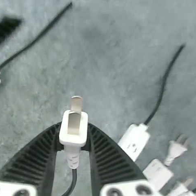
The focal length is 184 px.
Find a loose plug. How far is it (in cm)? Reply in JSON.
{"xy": [176, 149], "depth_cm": 28.2}
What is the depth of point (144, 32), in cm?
26.7
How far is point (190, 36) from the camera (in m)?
0.276
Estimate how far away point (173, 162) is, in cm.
29.5
